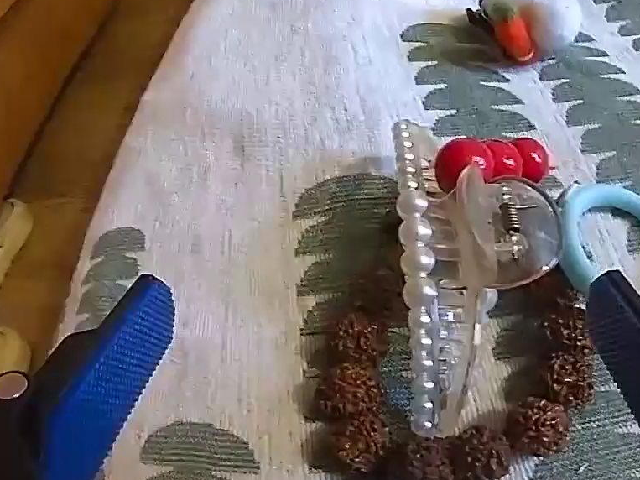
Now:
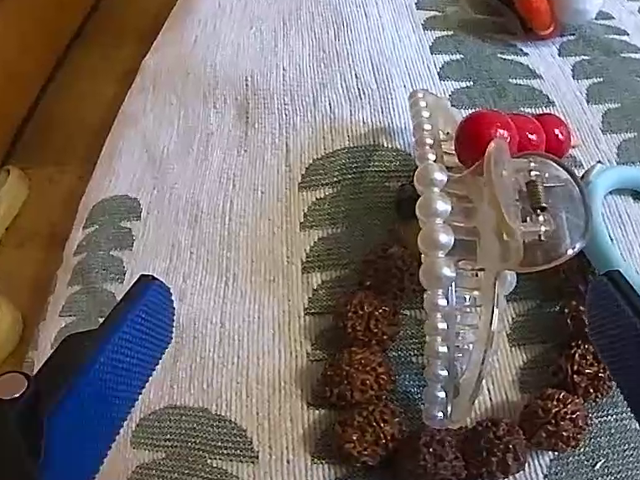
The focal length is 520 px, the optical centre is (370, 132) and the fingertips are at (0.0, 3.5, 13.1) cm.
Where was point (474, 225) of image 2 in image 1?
[455, 246]
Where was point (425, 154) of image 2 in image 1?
[407, 182]
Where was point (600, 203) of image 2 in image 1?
[575, 222]
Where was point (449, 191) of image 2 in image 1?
[430, 216]
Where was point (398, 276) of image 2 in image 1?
[385, 296]
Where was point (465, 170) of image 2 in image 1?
[444, 195]
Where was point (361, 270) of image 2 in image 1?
[351, 292]
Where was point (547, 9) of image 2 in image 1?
[526, 36]
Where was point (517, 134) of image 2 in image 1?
[493, 160]
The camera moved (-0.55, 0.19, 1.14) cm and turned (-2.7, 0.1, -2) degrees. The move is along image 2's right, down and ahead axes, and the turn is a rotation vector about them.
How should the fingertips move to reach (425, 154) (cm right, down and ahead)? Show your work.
Match in image 1: (407, 182)
Lens distortion: small
Without the rotation = (407, 182) rotated by (2.7, -0.1, 2) degrees = (405, 159)
Parallax in x = 405 − 425 = -20 px
Pixels from centre = 405 − 370 = 35 px
Depth = (focal length × move right − pixels from centre × move ahead) ÷ parallax = (520 × (-0.55) − 35 × 1.14) ÷ (-20) = (-286 − 39.9) ÷ (-20) = -325.9 ÷ (-20) = 16.3 cm
Right of the camera = (x − centre x) × depth ÷ focal length = (425 − 370) × 16.3 ÷ 520 = 1.7 cm
Down from the camera = (y − centre y) × depth ÷ focal length = (154 − 132) × 16.3 ÷ 520 = 0.7 cm
Offset = (right, down, depth) − fingertips = (1.7, 0.7, 16.3) − (0.0, 3.5, 13.1) = (1.7, -2.8, 3.2) cm
Between the fingers? no
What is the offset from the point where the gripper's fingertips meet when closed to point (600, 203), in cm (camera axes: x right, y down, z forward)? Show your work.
Match in image 1: (575, 222)
Lens distortion: too large to triangulate
Estimated depth ≈ 15.1 cm
Right of the camera ≈ 7.2 cm
Down from the camera ≈ 2.2 cm
Offset = (right, down, depth) − fingertips = (7.2, 2.2, 15.1) − (0.0, 3.5, 13.1) = (7.2, -1.3, 2.0) cm
Between the fingers? no
